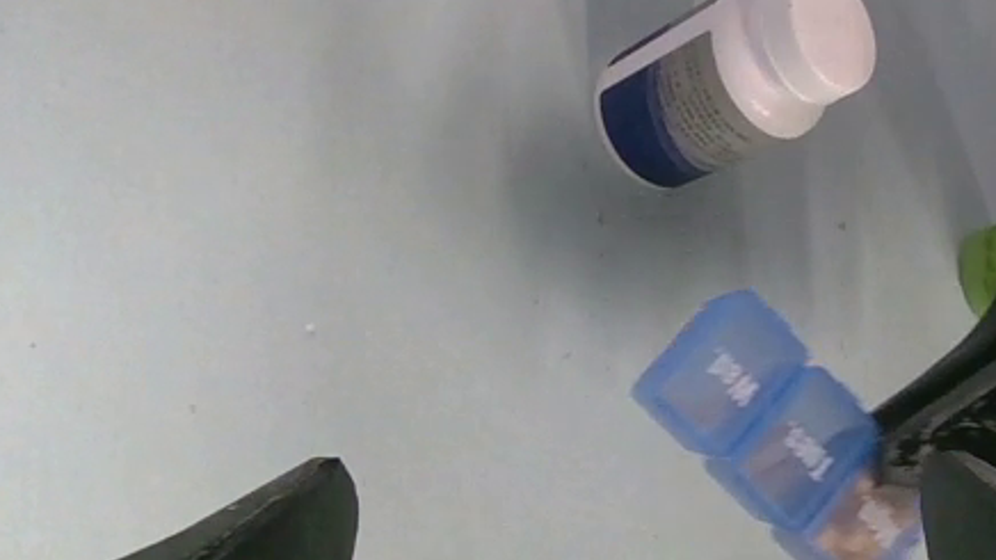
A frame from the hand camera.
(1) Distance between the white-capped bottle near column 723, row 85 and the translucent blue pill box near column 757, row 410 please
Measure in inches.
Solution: Approx. 4.0 in.
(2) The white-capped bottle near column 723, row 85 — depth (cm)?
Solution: Approx. 29.2 cm.
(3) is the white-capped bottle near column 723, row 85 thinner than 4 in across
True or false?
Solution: True.
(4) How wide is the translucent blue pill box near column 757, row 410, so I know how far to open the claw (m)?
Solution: Approx. 0.042 m.
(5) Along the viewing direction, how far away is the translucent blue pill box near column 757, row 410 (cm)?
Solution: Approx. 25.4 cm.
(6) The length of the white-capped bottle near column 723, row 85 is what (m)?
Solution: Approx. 0.091 m.
